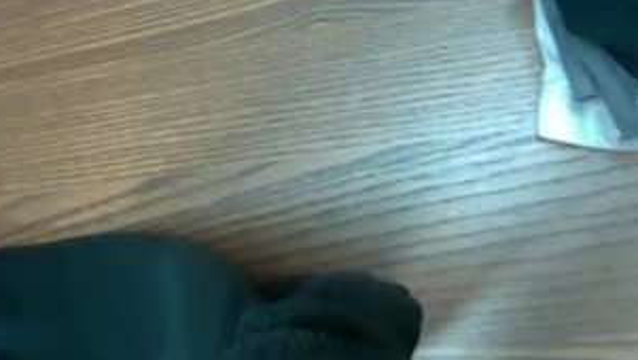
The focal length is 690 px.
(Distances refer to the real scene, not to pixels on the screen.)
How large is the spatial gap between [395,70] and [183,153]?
0.146 metres

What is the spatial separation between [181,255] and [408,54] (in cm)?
18.4

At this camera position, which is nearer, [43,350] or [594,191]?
[594,191]

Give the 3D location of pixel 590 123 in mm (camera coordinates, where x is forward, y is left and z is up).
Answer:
(373, -145, 30)

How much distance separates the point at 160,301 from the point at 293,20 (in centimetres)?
19.4

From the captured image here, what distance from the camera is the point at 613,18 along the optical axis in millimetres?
280

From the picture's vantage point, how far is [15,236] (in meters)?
0.479

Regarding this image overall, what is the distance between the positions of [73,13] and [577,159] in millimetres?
343

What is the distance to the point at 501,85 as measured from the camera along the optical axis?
15.68 inches

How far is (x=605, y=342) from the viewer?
1.237 feet

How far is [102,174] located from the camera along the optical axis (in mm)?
463

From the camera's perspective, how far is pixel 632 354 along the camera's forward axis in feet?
1.224

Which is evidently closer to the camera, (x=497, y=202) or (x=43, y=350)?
(x=497, y=202)

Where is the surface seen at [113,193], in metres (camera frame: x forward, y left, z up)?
(0.460, 0.139, -0.010)

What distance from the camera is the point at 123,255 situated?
1.432ft

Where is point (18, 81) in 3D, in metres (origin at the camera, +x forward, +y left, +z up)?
(0.485, 0.214, 0.070)

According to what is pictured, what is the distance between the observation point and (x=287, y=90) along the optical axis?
43.2 centimetres

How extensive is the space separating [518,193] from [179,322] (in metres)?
0.216

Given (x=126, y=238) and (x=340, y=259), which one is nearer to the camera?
(x=340, y=259)

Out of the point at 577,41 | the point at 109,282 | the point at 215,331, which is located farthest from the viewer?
the point at 109,282

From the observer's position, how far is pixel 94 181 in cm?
46.4

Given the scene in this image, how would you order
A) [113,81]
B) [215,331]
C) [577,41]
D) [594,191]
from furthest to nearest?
[113,81]
[215,331]
[594,191]
[577,41]

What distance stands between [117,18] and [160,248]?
0.161 metres
